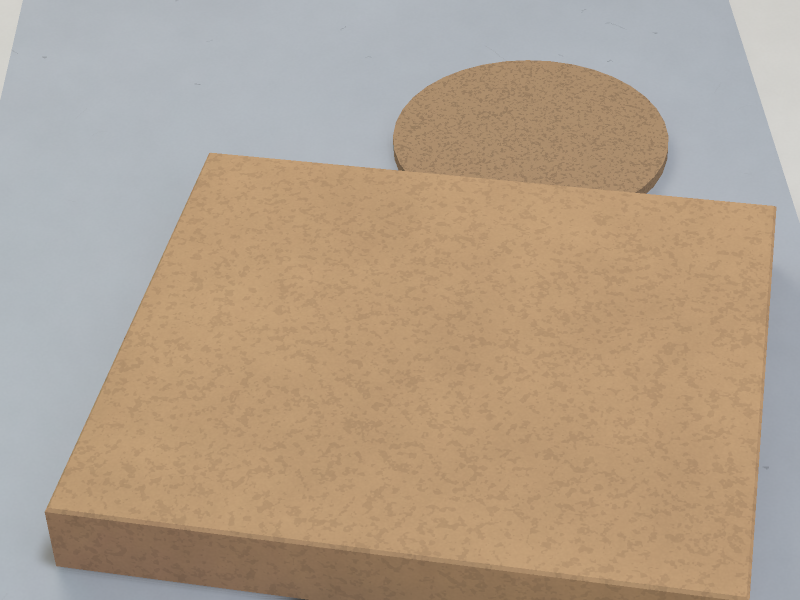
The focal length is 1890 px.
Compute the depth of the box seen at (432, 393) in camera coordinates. 49.1 cm
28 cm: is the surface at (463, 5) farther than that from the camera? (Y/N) Y
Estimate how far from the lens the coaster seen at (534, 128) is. 61.1 cm
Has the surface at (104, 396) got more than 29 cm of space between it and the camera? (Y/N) Y
